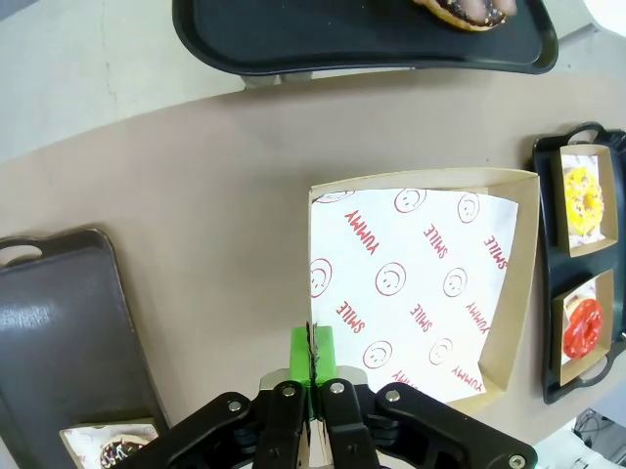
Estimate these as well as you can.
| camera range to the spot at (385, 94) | 36.0 cm |
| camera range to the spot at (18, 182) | 29.9 cm |
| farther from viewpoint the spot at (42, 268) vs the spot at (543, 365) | the spot at (543, 365) |
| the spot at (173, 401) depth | 34.4 cm |
